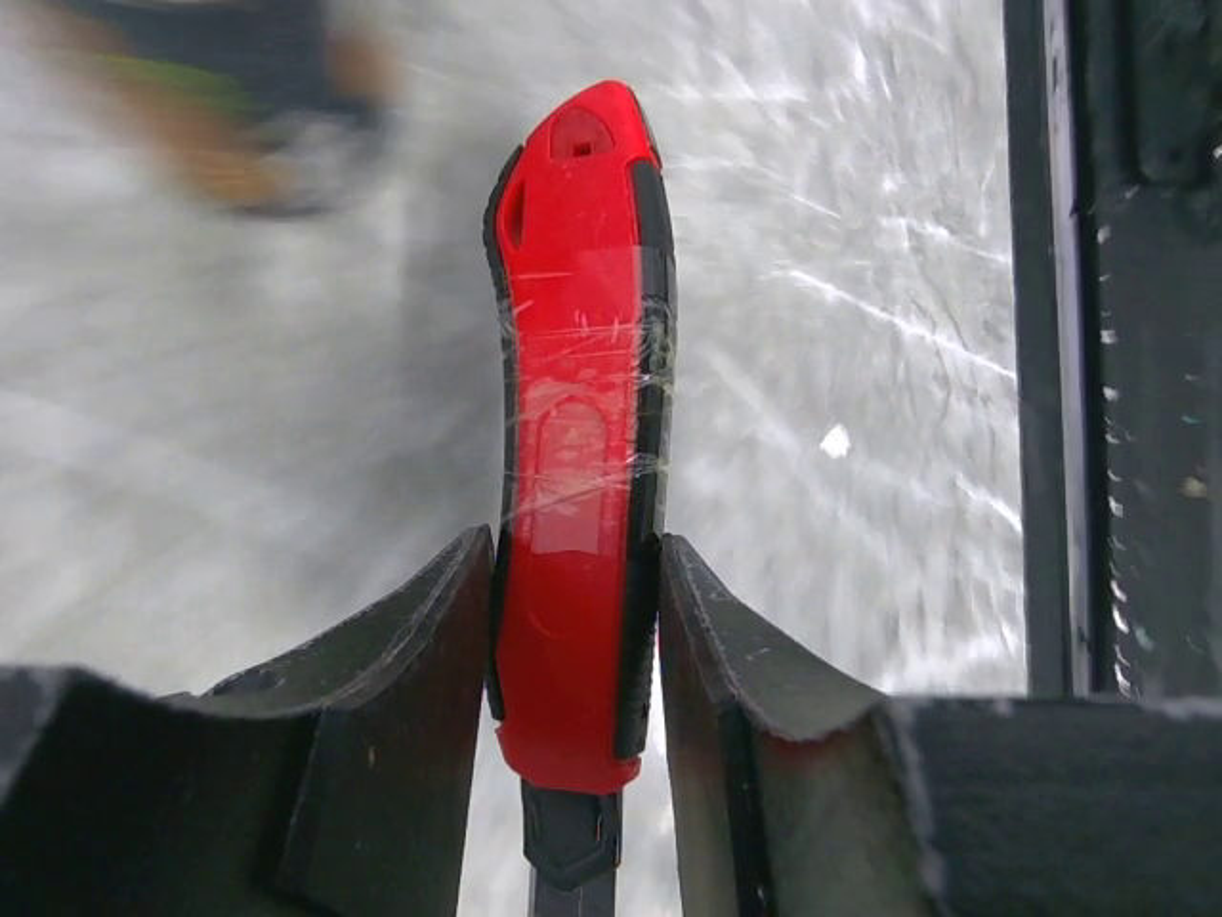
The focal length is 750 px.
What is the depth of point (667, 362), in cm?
14.8
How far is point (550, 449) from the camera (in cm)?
14.4
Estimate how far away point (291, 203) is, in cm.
21.3
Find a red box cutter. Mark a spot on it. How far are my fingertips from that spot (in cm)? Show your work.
Where the fingertips would meet: at (578, 552), depth ~ 14.9 cm
Red box cutter: at (571, 384), depth ~ 14.6 cm
Forward = object depth - fingertip depth = 14.6 - 14.9 = -0.3 cm
Right of the fingertips ~ -0.1 cm
Down from the fingertips ~ -3.3 cm
Total distance = sqrt(forward**2 + right**2 + down**2) = sqrt((-0.3)**2 + (-0.1)**2 + (-3.3)**2) = 3.3 cm
